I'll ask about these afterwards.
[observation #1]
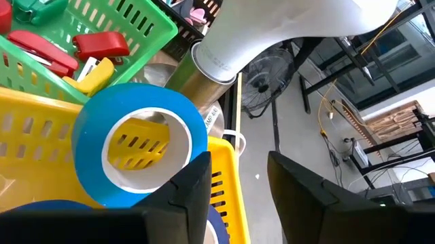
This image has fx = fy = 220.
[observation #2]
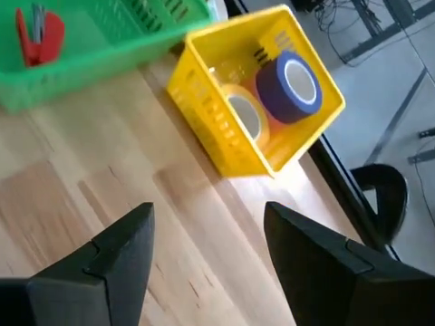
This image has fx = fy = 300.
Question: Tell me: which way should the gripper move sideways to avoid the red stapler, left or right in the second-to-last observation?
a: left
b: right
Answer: b

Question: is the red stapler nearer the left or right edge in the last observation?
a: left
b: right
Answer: a

